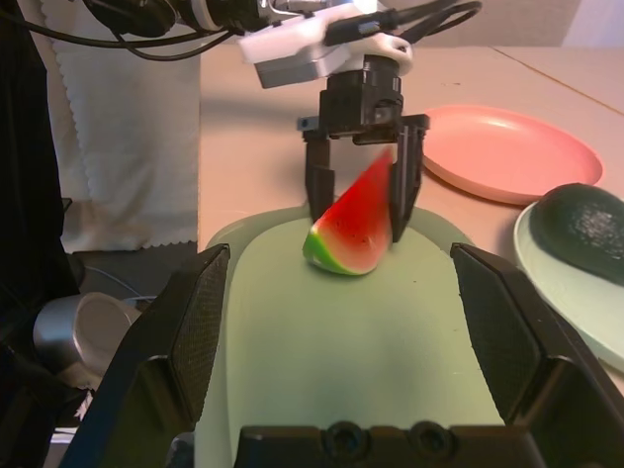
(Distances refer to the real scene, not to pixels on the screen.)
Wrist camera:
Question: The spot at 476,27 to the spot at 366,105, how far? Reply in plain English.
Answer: Just about 93.4 centimeters.

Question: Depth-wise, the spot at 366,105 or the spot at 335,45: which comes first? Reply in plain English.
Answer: The closer one is the spot at 335,45.

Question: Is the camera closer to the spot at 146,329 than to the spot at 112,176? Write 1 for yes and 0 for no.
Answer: 1

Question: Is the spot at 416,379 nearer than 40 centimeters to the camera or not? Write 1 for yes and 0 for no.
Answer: 1

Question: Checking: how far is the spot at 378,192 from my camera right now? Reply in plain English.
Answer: Maybe 27.5 centimeters.

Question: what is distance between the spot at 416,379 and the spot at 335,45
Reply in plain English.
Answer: Roughly 18.7 centimeters.

